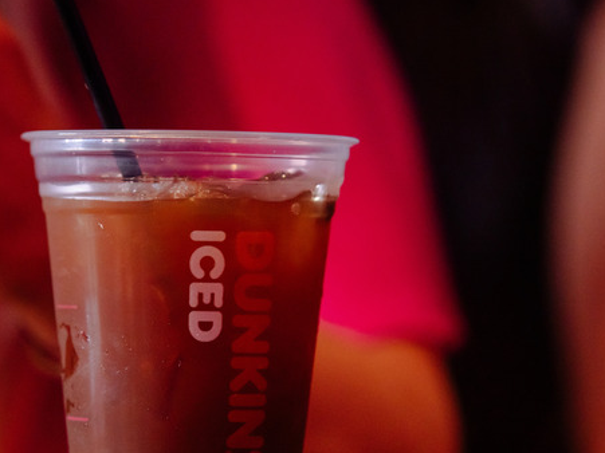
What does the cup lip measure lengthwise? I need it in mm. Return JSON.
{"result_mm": 97}
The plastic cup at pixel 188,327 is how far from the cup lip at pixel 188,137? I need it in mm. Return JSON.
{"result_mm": 55}
